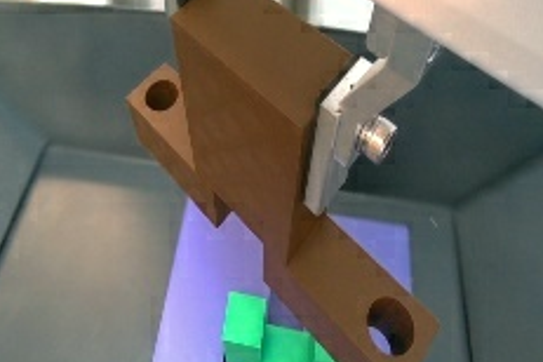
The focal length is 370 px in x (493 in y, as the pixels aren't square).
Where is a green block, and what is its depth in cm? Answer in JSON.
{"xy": [245, 316], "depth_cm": 28.5}
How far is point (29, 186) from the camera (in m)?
0.476
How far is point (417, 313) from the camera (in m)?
0.155
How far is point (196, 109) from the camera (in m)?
0.150
